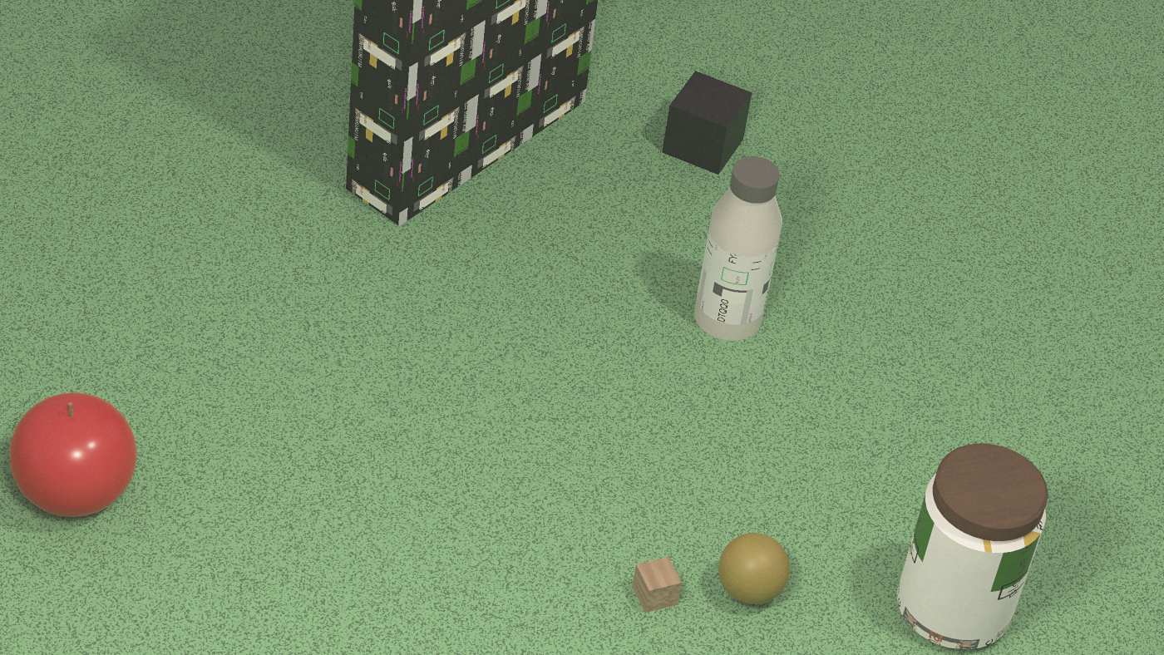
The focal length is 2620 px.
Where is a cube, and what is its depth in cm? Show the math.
Location: (656, 584)
Edges: (651, 560), (662, 608)
Apparent size = sqrt((662 - 651)**2 + (608 - 560)**2) = 49 px
Actual size ~ 2.9 cm
Distance = focal length * actual size / apparent size = 2620 * 2.9 / 49 = 155.1 cm
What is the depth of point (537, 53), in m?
1.80
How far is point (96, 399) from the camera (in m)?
1.56
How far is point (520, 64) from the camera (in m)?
1.79
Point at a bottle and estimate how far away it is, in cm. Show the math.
Location: (740, 253)
Edges: (707, 241), (775, 255)
Apparent size = sqrt((775 - 707)**2 + (255 - 241)**2) = 69 px
Actual size ~ 4.5 cm
Distance = focal length * actual size / apparent size = 2620 * 4.5 / 69 = 170.9 cm
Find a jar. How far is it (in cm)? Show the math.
Location: (973, 546)
Edges: (914, 529), (1031, 563)
Apparent size = sqrt((1031 - 914)**2 + (563 - 529)**2) = 122 px
Actual size ~ 6.9 cm
Distance = focal length * actual size / apparent size = 2620 * 6.9 / 122 = 148.2 cm
